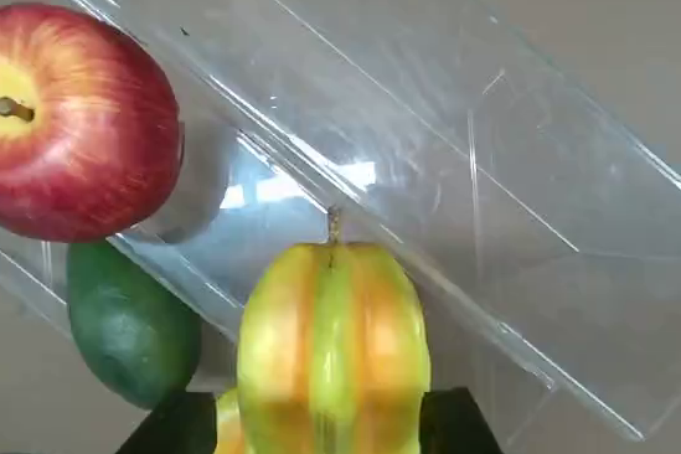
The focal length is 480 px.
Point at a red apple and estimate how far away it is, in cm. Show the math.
Position in the image: (66, 130)
Opposite edges: (66, 9), (66, 241)
Size in pixels = 241 - 9 = 232 px
True size ≈ 7.3 cm
Distance = focal length × true size / size in pixels = 480 × 7.3 / 232 = 15.1 cm
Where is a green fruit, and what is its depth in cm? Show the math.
Position in the image: (138, 339)
Opposite edges: (67, 281), (189, 380)
Size in pixels = √((189 - 67)² + (380 - 281)²) = 157 px
True size ≈ 7.7 cm
Distance = focal length × true size / size in pixels = 480 × 7.7 / 157 = 23.5 cm
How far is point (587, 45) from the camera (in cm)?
29.6
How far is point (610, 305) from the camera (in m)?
0.31
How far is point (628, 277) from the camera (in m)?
0.30
